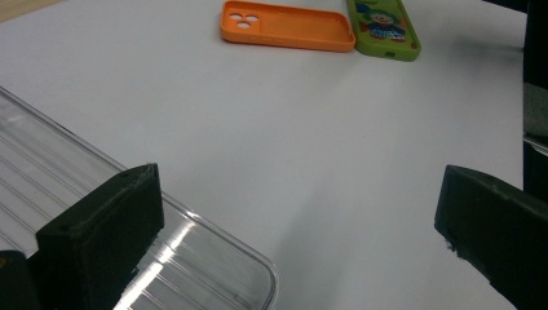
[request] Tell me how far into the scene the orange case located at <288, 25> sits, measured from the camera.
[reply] 0.339 meters.
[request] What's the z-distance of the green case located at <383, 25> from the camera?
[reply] 0.344 meters.
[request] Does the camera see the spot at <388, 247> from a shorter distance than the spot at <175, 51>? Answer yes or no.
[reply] Yes.
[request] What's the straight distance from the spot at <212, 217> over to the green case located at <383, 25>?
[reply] 0.310 meters.
